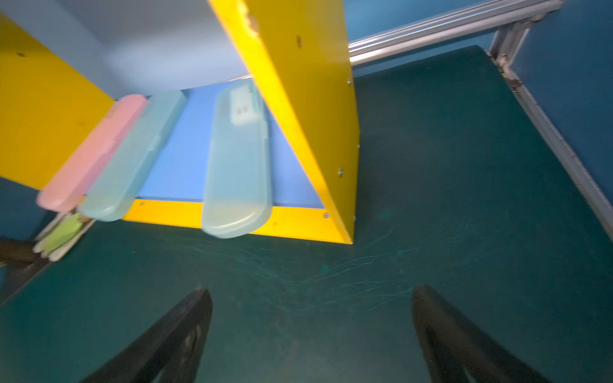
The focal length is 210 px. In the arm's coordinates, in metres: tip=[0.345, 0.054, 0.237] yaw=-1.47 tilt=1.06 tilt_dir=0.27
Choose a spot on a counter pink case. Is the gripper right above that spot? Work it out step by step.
Counter pink case: at (62, 193)
Going straight down, the gripper lands at: (363, 320)
Error right in the picture ~ -0.401 m
Error up in the picture ~ 0.145 m
Picture right, in the arm's axes = (cos(yaw), sin(yaw)) = (cos(-1.47), sin(-1.47)) = (0.101, -0.995)
Picture up, in the arm's axes = (-sin(yaw), cos(yaw)) = (0.995, 0.101)
Move = error right * picture right + error up * picture up = -0.401 * (0.101, -0.995) + 0.145 * (0.995, 0.101) = (0.104, 0.414) m
Target = tip + move = (0.345, 0.054) + (0.104, 0.414) = (0.449, 0.468) m
Length of the move = sqrt(0.104**2 + 0.414**2) = 0.427 m
Lined up (within 0.02 m)? 0.427 >= 0.02, so no
